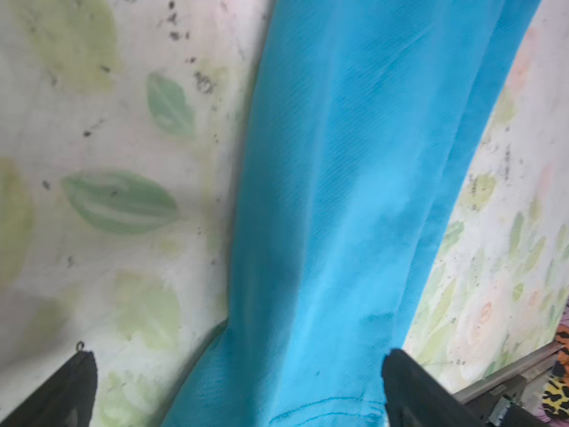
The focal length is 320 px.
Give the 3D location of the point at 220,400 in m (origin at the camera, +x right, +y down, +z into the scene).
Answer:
(-0.026, 0.067, 0.126)

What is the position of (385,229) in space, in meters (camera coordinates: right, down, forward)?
(0.048, 0.007, 0.168)

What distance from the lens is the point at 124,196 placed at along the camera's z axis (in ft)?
0.320

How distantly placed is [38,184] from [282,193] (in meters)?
0.076

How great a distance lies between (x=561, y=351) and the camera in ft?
2.192

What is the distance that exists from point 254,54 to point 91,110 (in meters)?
0.059

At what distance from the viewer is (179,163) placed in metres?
0.106

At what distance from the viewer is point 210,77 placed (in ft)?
0.344

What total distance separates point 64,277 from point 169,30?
0.079m

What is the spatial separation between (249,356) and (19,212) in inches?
3.59

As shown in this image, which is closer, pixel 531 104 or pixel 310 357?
pixel 310 357

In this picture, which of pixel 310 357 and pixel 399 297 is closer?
pixel 310 357

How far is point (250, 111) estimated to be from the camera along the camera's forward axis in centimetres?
11.7

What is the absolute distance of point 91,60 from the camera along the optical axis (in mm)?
81

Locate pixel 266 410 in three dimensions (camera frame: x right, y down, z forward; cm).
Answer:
(-0.8, 7.0, 12.8)

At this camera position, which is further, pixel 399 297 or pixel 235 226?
pixel 399 297

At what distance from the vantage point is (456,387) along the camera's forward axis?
1.183 feet

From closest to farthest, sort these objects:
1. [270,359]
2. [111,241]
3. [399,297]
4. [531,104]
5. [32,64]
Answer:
[32,64] < [111,241] < [270,359] < [399,297] < [531,104]

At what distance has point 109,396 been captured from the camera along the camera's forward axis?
11.4 cm

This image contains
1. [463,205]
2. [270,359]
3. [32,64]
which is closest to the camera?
[32,64]

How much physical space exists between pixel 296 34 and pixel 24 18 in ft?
0.263

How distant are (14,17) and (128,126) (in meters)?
0.037

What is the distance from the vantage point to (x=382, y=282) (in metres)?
0.179
